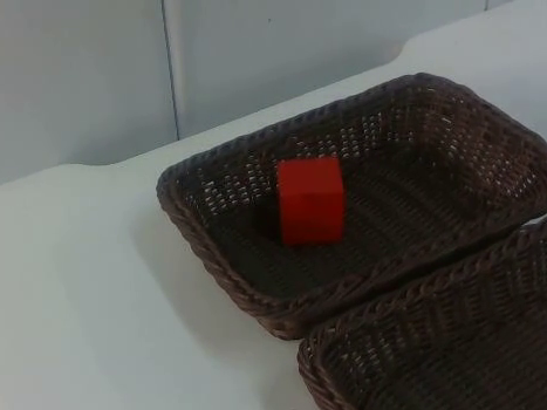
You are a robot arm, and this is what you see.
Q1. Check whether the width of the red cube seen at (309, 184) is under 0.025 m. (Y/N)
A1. N

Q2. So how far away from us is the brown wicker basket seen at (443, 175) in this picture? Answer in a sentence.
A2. The distance from the camera to the brown wicker basket seen at (443, 175) is 0.634 m.

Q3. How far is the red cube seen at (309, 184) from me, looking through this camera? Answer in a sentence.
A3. Seen from the camera, the red cube seen at (309, 184) lies at a depth of 0.562 m.

